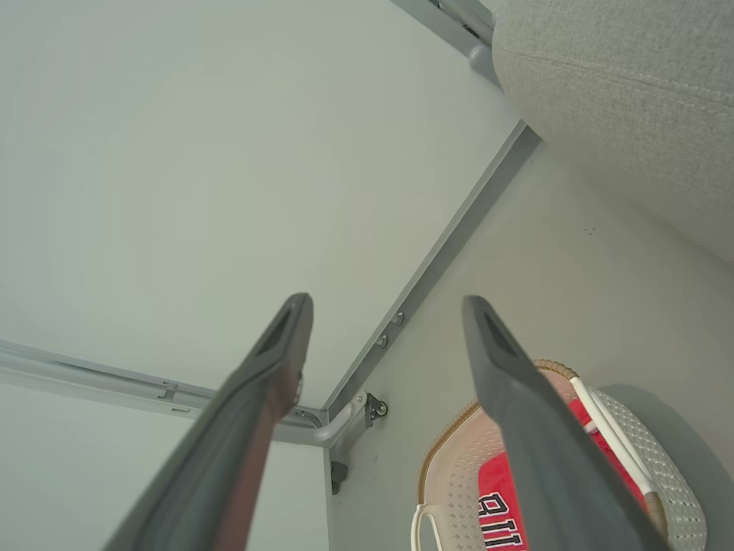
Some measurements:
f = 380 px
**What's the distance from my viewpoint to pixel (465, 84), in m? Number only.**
0.652

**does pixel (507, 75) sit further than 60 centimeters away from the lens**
no

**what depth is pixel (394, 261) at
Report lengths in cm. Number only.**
83.4

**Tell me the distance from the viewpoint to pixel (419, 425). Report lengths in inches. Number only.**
30.8

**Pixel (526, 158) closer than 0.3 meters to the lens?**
no

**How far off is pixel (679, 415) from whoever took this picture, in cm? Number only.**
39.0

